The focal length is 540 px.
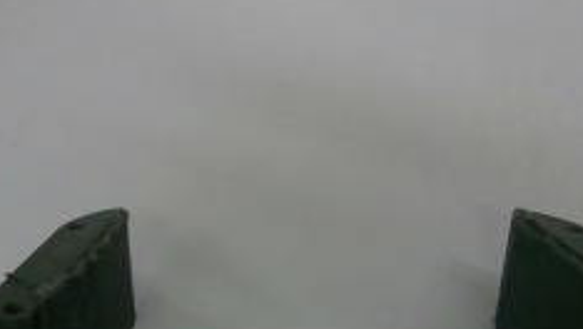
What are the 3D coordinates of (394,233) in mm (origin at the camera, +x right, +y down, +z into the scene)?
(22, 15, 115)

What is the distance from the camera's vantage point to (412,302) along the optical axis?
106mm

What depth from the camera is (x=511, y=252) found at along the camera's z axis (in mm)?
87

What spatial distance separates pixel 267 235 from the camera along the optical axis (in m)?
0.11

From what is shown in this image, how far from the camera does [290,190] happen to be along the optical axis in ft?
0.39

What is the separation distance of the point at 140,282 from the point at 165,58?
6.0 cm

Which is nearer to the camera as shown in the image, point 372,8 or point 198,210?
point 198,210

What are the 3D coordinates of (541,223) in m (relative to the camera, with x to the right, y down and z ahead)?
(0.038, 0.009, 0.085)

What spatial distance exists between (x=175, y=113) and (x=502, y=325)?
84 millimetres

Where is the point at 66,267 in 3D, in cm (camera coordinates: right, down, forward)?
(-3.0, 1.4, 6.9)

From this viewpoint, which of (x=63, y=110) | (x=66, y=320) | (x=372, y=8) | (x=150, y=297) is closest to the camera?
(x=66, y=320)

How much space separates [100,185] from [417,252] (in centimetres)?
6.9

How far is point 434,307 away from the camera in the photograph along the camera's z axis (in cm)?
10.6

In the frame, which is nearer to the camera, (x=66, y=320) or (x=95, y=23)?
(x=66, y=320)

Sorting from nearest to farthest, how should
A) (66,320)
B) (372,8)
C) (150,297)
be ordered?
(66,320), (150,297), (372,8)

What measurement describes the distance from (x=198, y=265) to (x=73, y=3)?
0.281 ft

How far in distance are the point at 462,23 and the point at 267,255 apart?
8.6cm

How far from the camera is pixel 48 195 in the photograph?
11.5 centimetres

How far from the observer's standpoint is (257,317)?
10.3 centimetres

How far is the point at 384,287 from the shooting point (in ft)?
0.35

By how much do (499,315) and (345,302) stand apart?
0.094ft

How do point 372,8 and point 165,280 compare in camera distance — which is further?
point 372,8

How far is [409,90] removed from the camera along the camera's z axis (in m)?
0.14
